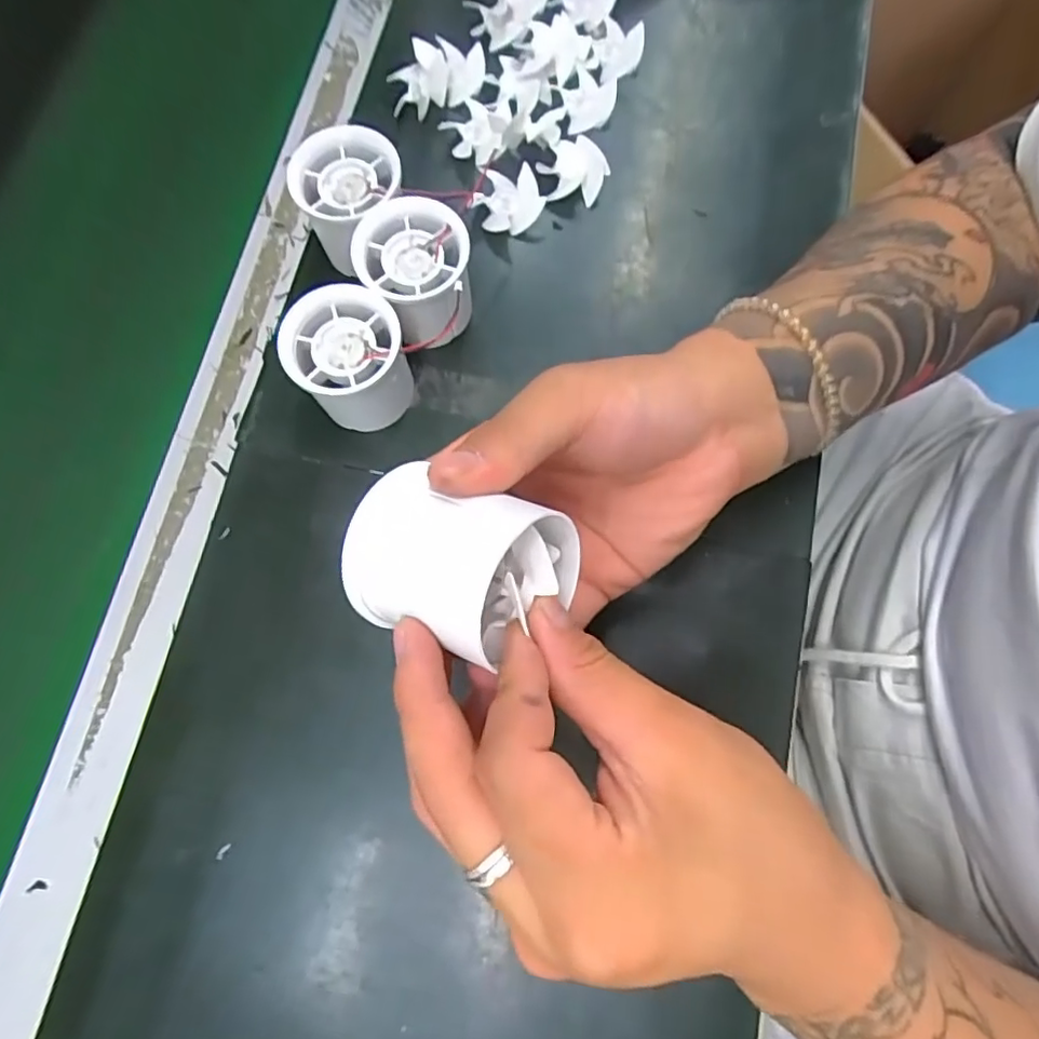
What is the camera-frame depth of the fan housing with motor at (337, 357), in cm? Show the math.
Edges: (346, 283), (346, 429)
Physical size parallel to the image plane ≈ 7.4 cm
Size in pixels = 429 - 283 = 146 px
Focal length ≈ 630 px
Depth = focal length × physical size / size in pixels = 630 × 7.4 / 146 = 31.9 cm
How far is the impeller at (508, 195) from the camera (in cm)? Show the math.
Edges: (524, 161), (523, 232)
Physical size parallel to the image plane ≈ 4.1 cm
Size in pixels = √((524 - 523)² + (232 - 161)²) = 71 px
Depth = focal length × physical size / size in pixels = 630 × 4.1 / 71 = 36.4 cm
